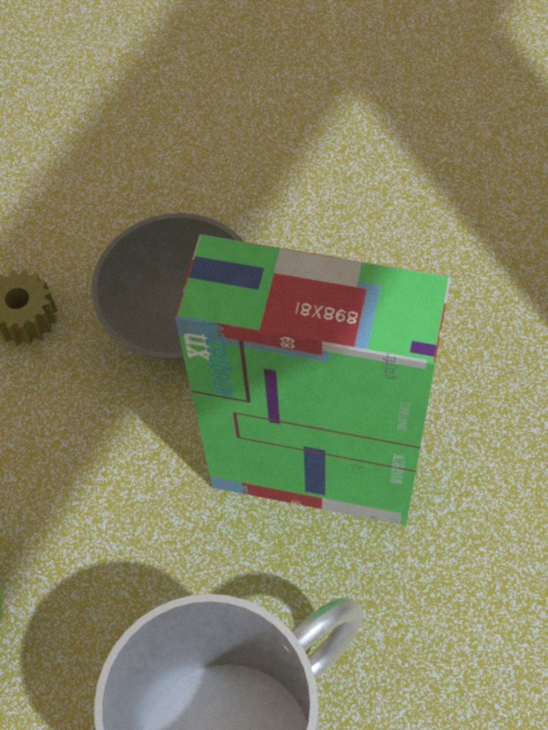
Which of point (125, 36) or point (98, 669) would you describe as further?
point (125, 36)

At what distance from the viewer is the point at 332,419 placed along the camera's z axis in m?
0.524

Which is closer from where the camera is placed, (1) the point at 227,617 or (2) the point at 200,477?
(1) the point at 227,617

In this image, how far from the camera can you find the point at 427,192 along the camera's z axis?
2.325 feet

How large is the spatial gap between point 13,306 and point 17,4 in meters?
0.222

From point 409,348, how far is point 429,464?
0.602 ft

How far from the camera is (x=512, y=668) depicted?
58.7cm

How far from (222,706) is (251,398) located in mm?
156

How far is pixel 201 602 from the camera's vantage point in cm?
49.3

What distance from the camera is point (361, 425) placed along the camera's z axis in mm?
523

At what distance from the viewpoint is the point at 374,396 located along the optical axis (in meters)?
0.495

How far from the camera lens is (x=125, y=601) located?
23.93 inches

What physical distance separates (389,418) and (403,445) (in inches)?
1.03

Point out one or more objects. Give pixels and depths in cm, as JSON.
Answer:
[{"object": "gear", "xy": [31, 310], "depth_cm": 65.9}]

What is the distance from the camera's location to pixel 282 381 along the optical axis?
0.501m

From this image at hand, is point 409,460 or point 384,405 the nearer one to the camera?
point 384,405

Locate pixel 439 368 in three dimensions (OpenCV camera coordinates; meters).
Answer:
(0.087, 0.002, 0.659)

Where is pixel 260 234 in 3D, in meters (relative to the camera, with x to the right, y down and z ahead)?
(-0.007, -0.074, 0.700)
